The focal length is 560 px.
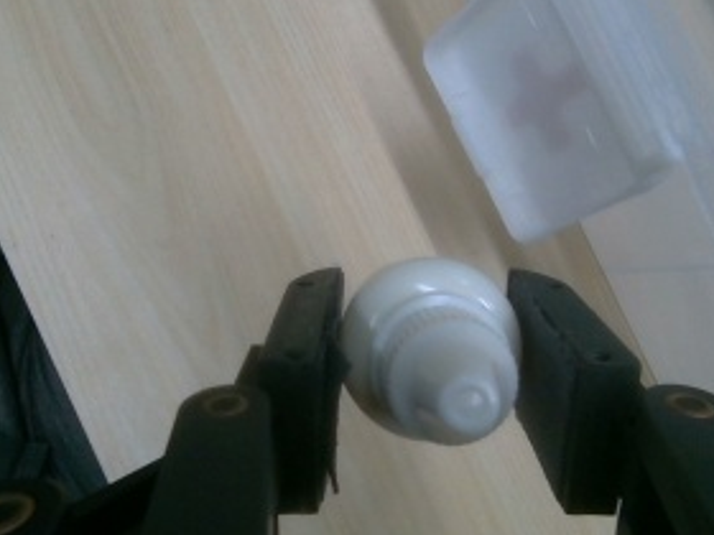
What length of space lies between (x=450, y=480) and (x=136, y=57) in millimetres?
210

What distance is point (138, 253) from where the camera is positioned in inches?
8.75

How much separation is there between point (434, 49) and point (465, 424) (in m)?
0.126

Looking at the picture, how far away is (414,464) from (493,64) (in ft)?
0.494

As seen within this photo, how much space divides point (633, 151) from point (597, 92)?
1.7 cm

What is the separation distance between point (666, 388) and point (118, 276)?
203 mm

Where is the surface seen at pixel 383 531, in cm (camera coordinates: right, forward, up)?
(1.1, 21.9, -10.5)

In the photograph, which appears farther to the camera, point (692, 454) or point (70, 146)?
point (70, 146)

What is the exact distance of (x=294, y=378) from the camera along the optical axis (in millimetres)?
75

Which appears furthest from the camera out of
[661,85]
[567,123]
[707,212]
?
[707,212]

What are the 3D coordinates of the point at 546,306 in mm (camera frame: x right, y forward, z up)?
(31, 89, -6)

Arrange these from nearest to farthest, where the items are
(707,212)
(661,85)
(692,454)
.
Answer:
(692,454), (661,85), (707,212)

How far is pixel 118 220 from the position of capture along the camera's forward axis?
0.730 ft

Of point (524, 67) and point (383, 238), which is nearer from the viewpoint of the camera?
point (524, 67)

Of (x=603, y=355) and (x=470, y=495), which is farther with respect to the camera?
(x=470, y=495)

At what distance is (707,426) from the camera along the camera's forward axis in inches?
2.52

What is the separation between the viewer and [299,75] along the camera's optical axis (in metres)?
0.222

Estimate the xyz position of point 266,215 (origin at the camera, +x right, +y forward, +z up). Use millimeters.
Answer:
(-36, 221, 21)

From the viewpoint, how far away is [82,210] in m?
0.223

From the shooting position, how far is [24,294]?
0.222 metres

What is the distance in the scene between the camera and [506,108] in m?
0.160

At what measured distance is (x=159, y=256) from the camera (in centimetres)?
22.2

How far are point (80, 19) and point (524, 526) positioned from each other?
0.269 meters
